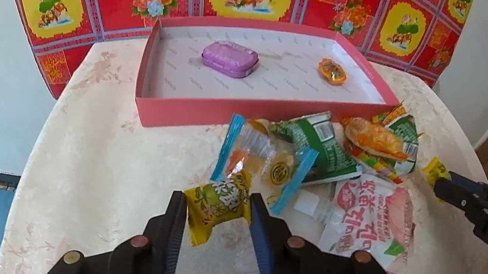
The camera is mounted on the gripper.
need width of the purple tin
Use centimetres.

About 6.1 centimetres

If I drew a straight line from the yellow candy wrapper seen at 212,204 to the shallow pink box seen at 177,91, how long would it be? Use centimetres.

About 13.7 centimetres

Which one is more in the foreground, the purple tin or the yellow candy wrapper seen at 212,204?

The yellow candy wrapper

Looking at this photo, what's the depth of the shallow pink box? Use centimetres.

About 21.8 centimetres

